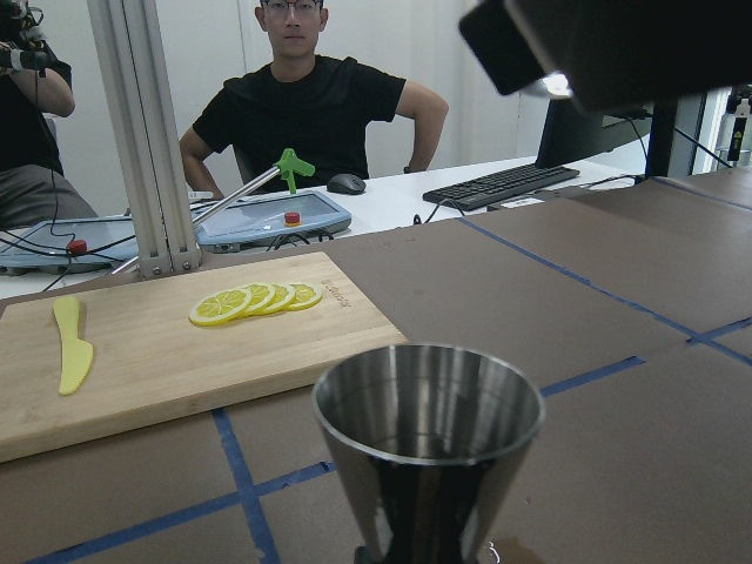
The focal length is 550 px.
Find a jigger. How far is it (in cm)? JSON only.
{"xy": [429, 425], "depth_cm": 14.7}
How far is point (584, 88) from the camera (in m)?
0.094
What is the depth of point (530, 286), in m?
0.585
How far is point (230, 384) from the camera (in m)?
0.402
